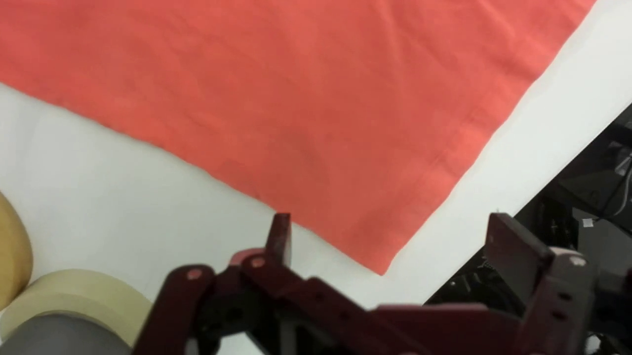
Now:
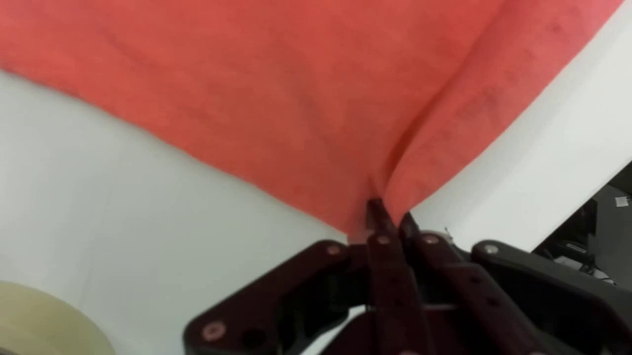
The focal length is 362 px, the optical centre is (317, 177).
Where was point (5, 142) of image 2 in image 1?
[111, 175]
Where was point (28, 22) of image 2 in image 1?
[138, 104]
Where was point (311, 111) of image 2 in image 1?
[313, 162]
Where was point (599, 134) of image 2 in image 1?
[504, 181]
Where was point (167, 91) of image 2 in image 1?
[221, 147]
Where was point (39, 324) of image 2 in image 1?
[118, 300]
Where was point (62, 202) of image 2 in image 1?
[142, 216]
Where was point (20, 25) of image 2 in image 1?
[133, 106]
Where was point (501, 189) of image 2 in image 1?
[442, 215]
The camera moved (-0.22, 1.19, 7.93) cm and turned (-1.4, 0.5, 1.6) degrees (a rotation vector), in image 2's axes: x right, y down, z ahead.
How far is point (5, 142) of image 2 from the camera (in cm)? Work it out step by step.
Match in image 1: (111, 175)
Lens distortion: small
With the camera's turn undone = (111, 175) rotated by (1.4, -0.5, -1.6) degrees = (107, 172)
Shift in x = 107 - 5 = 102 px
Pixels from centre = 107 - 317 = -210 px
Depth = (focal length * move right - pixels from centre * move ahead) / shift = (362 * (-0.22) - (-210) * 7.93) / 102 = (-79.64 - (-1665.3)) / 102 = 1585.66 / 102 = 15.5 cm
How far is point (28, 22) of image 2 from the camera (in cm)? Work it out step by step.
Match in image 1: (138, 104)
Lens distortion: small
With the camera's turn undone = (138, 104) rotated by (1.4, -0.5, -1.6) degrees = (131, 100)
Shift in x = 131 - 28 = 103 px
Pixels from centre = 131 - 317 = -186 px
Depth = (focal length * move right - pixels from centre * move ahead) / shift = (362 * (-0.22) - (-186) * 7.93) / 103 = (-79.64 - (-1474.98)) / 103 = 1395.34 / 103 = 13.5 cm
